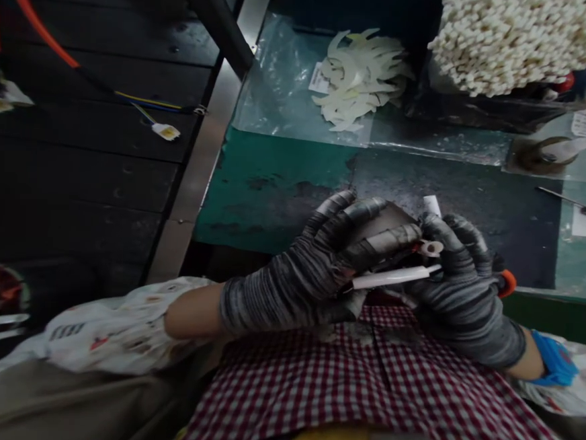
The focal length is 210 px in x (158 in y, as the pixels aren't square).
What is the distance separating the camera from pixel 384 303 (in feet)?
0.946

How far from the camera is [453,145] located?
0.263 meters

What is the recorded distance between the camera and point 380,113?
28.8cm

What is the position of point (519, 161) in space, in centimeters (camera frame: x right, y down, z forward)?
(31.9, -11.0, 24.0)

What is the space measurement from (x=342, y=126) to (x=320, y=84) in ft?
0.312

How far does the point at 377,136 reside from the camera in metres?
0.287

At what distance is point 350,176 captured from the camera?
294mm

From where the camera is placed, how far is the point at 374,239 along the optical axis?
0.141m

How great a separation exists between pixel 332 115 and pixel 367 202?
225 mm

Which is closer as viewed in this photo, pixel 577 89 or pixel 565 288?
pixel 577 89

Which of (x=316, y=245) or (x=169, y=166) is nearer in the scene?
(x=316, y=245)

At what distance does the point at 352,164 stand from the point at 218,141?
0.200 m

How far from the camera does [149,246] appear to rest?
0.361 m

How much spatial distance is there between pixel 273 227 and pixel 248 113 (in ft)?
0.728

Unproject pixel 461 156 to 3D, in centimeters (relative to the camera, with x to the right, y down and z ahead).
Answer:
(24.1, -12.1, 26.0)

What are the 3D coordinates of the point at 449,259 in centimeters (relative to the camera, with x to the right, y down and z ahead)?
(12.6, 4.3, 14.7)

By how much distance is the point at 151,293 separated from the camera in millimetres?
228

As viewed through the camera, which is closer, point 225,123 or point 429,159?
point 429,159

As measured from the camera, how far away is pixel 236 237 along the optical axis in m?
0.323

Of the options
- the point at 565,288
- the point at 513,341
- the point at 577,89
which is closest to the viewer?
the point at 513,341

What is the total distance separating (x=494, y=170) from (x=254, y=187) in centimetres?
34.6

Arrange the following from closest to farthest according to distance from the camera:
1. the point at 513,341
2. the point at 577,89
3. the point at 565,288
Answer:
the point at 513,341 → the point at 577,89 → the point at 565,288

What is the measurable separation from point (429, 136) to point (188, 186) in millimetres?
366
